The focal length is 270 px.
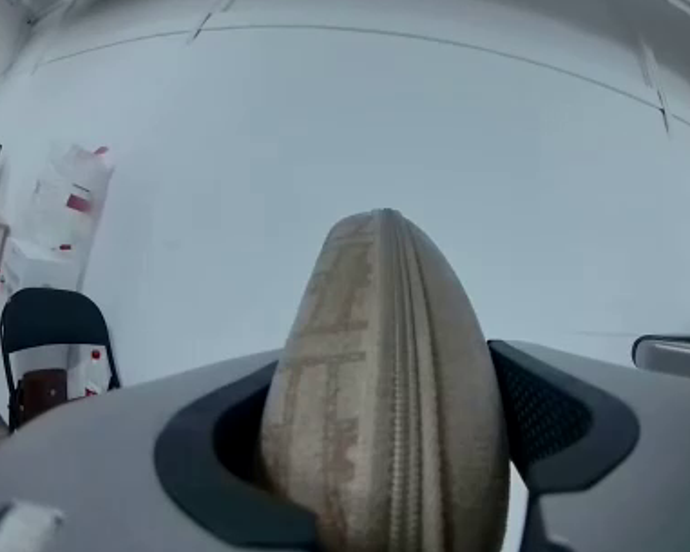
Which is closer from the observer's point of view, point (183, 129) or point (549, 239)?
point (549, 239)

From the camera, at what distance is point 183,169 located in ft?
3.110

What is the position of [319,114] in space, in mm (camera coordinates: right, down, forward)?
(-109, -567, 874)

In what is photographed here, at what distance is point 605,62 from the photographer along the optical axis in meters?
0.683

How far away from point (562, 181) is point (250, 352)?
3.867ft

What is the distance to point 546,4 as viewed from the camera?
0.743m

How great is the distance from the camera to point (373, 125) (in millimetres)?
839

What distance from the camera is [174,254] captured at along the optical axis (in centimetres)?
92.6

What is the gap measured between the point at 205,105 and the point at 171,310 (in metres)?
0.802

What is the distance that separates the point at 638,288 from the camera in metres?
0.650

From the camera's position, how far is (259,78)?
3.048 ft

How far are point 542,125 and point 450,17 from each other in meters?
0.689

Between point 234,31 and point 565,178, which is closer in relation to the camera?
point 565,178

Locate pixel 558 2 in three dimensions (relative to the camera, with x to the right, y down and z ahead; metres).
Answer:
(1.133, -1.480, 0.729)

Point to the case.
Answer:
(384, 429)

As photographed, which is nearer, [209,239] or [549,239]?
[549,239]

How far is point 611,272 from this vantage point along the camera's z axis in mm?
676

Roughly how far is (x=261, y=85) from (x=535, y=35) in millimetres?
1280
